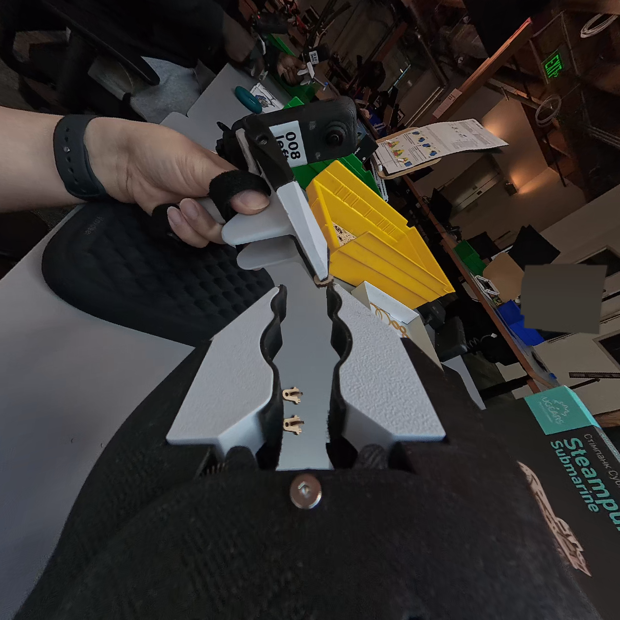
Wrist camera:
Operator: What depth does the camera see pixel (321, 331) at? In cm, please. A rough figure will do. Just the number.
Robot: 34
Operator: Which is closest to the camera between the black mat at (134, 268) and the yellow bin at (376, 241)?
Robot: black mat
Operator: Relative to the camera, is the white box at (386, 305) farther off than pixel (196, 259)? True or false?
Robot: True
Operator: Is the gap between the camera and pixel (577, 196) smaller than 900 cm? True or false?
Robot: True
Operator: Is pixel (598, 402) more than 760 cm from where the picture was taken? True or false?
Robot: False
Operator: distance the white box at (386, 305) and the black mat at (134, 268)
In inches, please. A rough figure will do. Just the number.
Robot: 16
